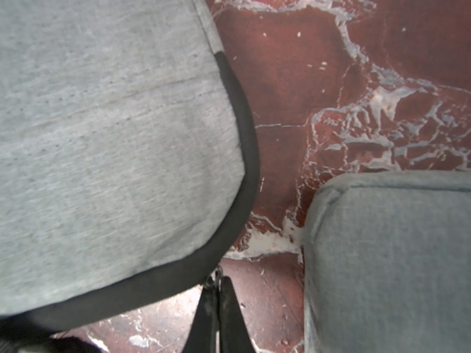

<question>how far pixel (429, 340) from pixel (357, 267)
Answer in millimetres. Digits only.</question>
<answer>36</answer>
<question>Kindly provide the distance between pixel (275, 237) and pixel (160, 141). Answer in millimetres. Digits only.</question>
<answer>85</answer>
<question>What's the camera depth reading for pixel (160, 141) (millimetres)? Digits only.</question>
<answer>75</answer>
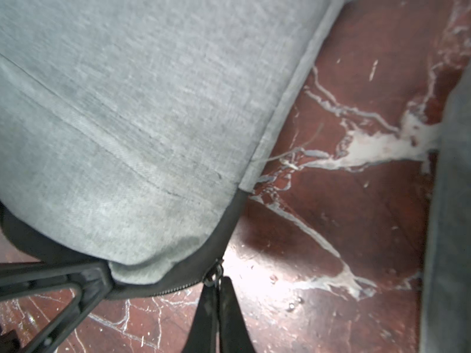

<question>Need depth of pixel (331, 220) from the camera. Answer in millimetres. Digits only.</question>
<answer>109</answer>
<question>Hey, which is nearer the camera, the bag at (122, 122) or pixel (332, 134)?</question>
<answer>bag at (122, 122)</answer>
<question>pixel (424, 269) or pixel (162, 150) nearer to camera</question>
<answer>pixel (162, 150)</answer>
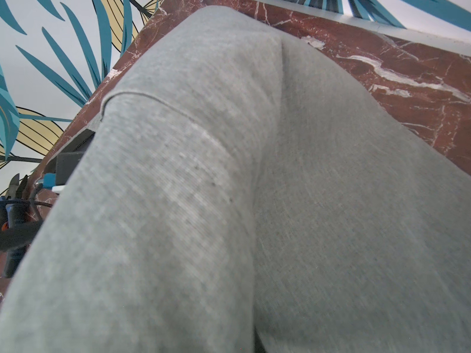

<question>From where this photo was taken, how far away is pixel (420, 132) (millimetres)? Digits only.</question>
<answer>218</answer>
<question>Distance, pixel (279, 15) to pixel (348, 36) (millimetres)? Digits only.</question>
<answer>102</answer>
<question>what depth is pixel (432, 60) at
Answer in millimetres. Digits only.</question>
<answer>235</answer>
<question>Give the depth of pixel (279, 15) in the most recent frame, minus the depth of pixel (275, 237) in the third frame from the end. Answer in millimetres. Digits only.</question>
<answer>173</answer>
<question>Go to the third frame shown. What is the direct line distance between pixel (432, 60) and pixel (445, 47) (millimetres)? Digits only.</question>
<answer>22</answer>
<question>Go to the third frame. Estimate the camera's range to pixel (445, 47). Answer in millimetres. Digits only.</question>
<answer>238</answer>
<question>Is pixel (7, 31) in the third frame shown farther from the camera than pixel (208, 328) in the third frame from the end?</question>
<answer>yes</answer>
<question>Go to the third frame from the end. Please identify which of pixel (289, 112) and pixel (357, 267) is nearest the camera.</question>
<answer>pixel (357, 267)</answer>
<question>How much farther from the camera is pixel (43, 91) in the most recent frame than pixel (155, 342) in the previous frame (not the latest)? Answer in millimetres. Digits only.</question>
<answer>182</answer>
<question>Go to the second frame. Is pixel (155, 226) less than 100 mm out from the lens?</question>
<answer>yes</answer>
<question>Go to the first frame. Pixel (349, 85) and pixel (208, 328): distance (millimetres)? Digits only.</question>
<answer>133</answer>
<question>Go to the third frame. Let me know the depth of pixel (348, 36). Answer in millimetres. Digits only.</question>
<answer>264</answer>
